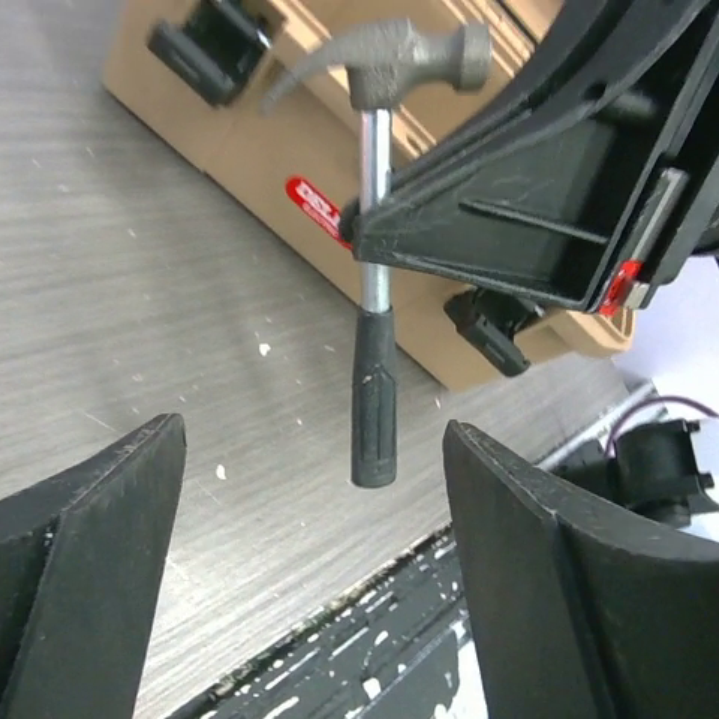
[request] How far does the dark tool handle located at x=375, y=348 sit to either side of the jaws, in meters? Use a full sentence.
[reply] The side offset from the fingertips to the dark tool handle located at x=375, y=348 works out to 0.021 meters right.
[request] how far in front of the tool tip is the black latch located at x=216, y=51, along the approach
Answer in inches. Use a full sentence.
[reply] The approach-axis offset between the TCP and the black latch located at x=216, y=51 is 11.1 inches.
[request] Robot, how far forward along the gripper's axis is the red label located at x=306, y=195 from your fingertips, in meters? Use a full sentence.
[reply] Moving straight along its axis, the tool tip reaches the level of the red label located at x=306, y=195 after 0.302 meters.
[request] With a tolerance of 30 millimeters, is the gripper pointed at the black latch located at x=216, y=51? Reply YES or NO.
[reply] NO
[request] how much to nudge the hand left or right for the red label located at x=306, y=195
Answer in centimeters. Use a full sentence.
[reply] To be in line with the red label located at x=306, y=195, the fingertips should slide 1.0 centimeters left.
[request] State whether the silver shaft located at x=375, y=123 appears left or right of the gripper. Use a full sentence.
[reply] Compared with the jaws, the silver shaft located at x=375, y=123 is off to the right.
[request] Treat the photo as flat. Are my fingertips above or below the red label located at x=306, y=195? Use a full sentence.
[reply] The fingertips appear below the red label located at x=306, y=195 in the photo.
